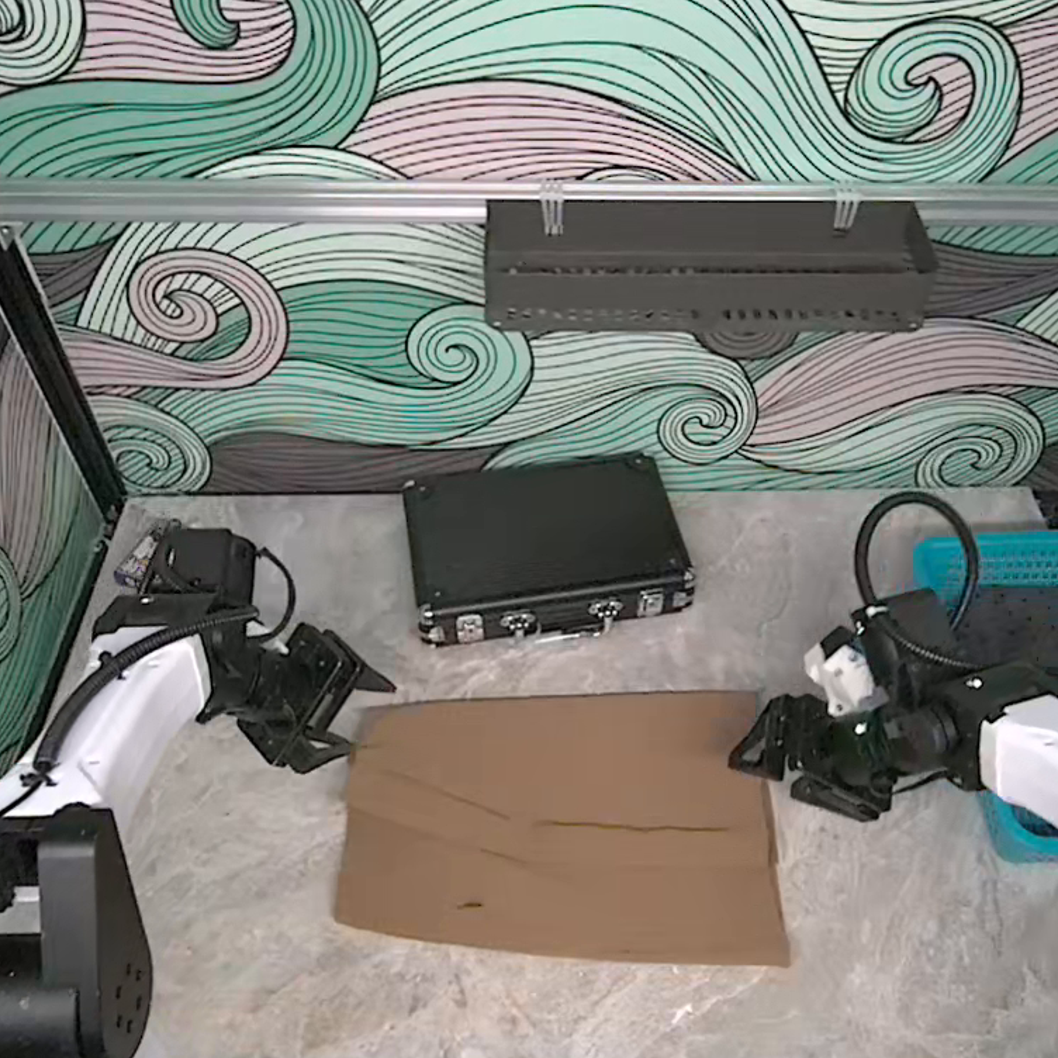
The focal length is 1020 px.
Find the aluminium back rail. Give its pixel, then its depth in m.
(11, 203), 0.967 m
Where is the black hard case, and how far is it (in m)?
(531, 552), 1.090 m
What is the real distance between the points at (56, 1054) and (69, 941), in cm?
5.4
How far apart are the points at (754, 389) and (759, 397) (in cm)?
1.5
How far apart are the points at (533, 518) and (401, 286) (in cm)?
29.0
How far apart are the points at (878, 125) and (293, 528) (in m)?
0.75
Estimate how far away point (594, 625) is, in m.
1.09
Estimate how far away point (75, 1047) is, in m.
0.46
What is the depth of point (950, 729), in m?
0.65
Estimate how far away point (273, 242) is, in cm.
103.0
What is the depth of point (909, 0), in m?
0.85
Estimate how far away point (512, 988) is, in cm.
86.9
